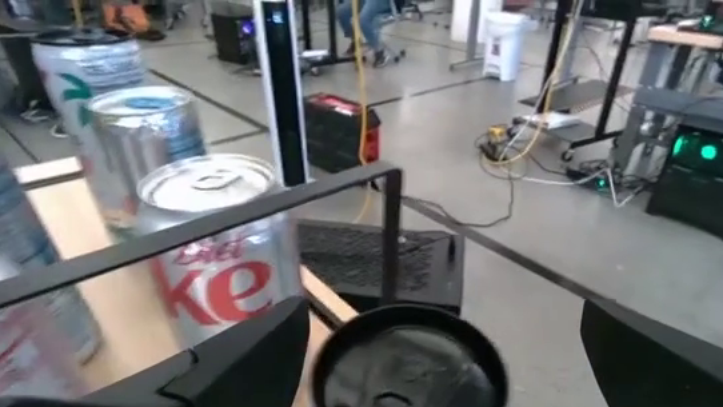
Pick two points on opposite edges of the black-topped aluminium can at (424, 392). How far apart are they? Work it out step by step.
Real size ≈ 5.3 cm
Endpoints: (310, 392), (507, 392)
Apparent size = 507 − 310 = 197 px
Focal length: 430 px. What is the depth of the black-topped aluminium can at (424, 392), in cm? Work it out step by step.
Depth = focal length × real size / apparent size = 430 × 5.3 / 197 = 11.6 cm
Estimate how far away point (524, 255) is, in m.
1.941
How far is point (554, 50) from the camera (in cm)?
265.6
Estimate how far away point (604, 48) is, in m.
3.422
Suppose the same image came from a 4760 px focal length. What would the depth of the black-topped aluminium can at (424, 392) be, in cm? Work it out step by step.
Depth = focal length × real size / apparent size = 4760 × 5.3 / 197 = 128.1 cm
